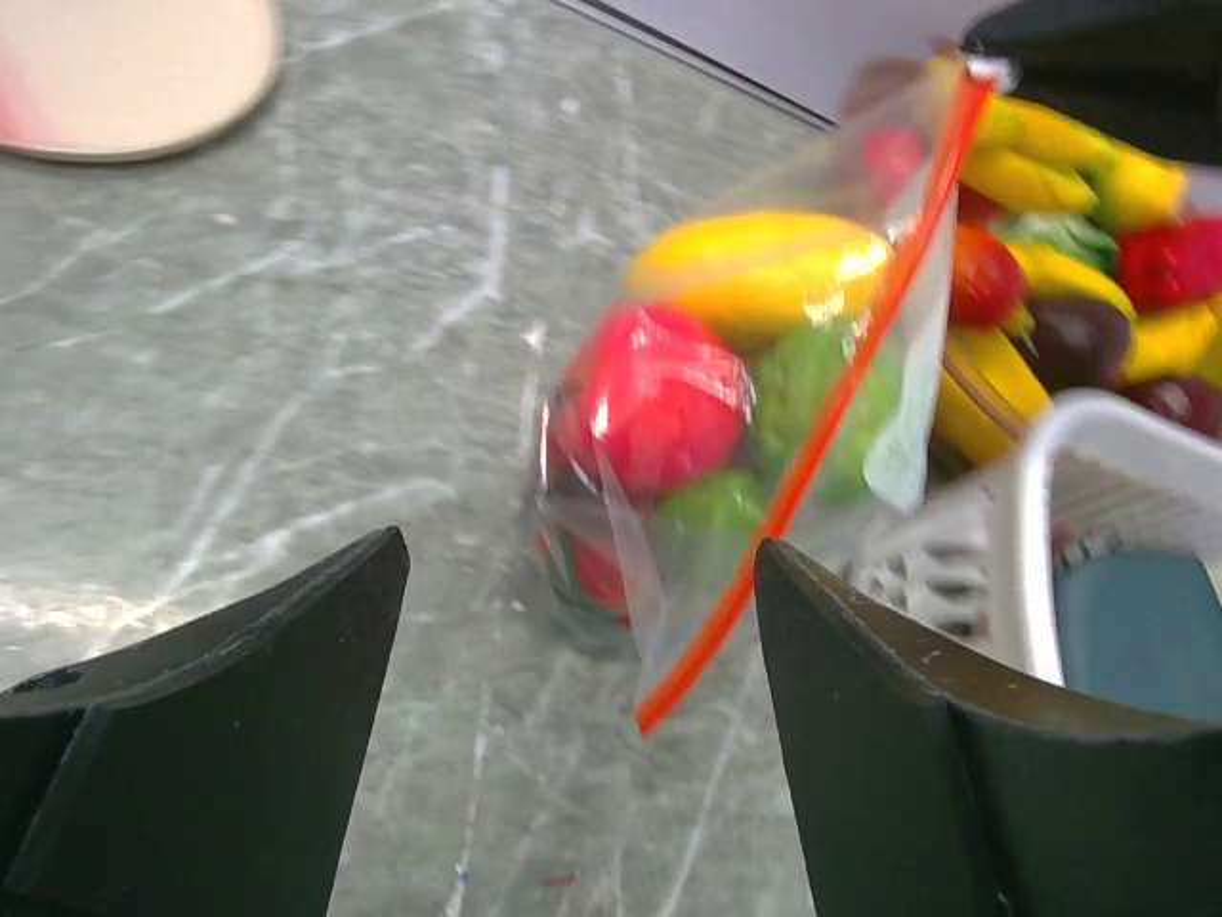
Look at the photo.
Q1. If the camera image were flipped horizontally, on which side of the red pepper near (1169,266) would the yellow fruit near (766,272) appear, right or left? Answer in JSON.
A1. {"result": "right"}

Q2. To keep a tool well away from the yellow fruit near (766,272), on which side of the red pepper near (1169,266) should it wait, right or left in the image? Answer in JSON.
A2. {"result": "right"}

